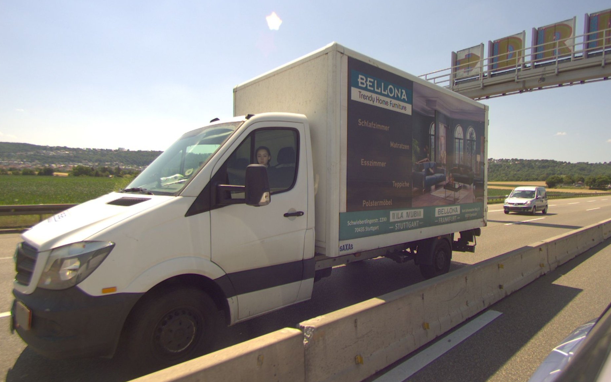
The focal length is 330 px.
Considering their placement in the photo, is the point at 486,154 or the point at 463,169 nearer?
the point at 463,169

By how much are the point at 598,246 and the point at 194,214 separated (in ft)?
35.1

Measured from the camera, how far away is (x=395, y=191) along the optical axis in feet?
14.0

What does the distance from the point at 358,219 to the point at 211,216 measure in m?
1.73

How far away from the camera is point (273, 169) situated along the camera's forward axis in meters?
3.56

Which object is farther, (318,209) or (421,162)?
(421,162)

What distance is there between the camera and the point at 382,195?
405 cm

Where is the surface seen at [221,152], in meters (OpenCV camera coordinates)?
(-1.20, -0.52, 4.63)

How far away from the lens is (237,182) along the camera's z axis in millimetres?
3200

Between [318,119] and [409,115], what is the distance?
1472 millimetres

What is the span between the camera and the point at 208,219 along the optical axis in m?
2.79

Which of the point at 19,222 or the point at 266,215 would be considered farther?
the point at 19,222

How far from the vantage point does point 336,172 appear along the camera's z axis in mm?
4088

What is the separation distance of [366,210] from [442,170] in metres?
1.88

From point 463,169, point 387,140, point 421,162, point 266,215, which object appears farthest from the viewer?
point 463,169

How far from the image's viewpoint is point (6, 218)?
1018 cm

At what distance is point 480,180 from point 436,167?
1.67 m

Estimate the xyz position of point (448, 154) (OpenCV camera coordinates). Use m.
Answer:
(2.25, -0.54, 5.20)

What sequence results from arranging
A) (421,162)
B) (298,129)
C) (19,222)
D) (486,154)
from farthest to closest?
(19,222), (486,154), (421,162), (298,129)

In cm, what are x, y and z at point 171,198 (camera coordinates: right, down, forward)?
(-141, 8, 342)

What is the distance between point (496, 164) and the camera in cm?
630

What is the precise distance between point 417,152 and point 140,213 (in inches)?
140

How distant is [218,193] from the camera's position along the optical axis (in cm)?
309
